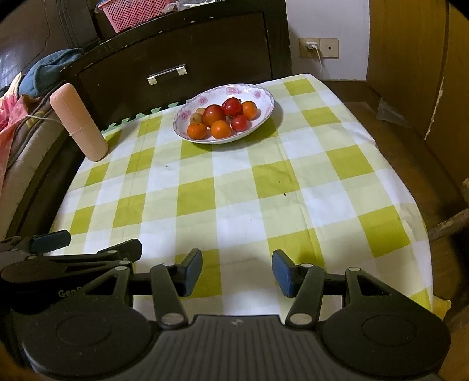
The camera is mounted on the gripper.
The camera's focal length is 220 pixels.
If the metal handle were pushed toward the left edge of the photo, would it get horizontally farther from the pale pink cylinder at (67, 105)? Format: JSON
Answer:
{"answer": "no"}
If the picture were reflected across its vertical centre line, is the pale pink cylinder at (67, 105) then to the right or left of the metal handle? Format: JSON
Answer:
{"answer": "right"}
